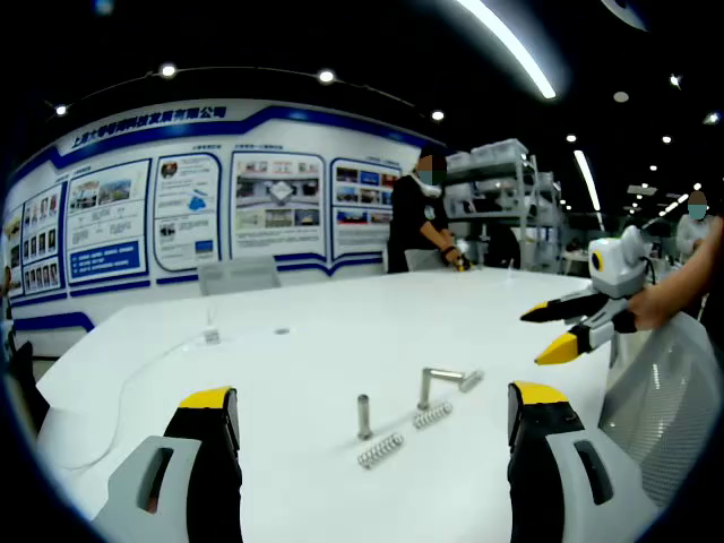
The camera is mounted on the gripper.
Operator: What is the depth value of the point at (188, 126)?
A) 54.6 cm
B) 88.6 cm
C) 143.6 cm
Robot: C) 143.6 cm
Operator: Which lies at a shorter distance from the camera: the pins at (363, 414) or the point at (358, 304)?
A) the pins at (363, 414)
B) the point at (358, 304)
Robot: A) the pins at (363, 414)
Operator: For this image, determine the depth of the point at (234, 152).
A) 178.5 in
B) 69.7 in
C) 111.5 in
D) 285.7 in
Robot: B) 69.7 in
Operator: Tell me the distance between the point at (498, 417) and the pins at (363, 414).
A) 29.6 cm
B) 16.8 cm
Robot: B) 16.8 cm
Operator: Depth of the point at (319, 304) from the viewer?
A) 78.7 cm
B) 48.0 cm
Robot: A) 78.7 cm
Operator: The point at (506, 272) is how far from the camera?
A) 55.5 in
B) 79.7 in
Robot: A) 55.5 in
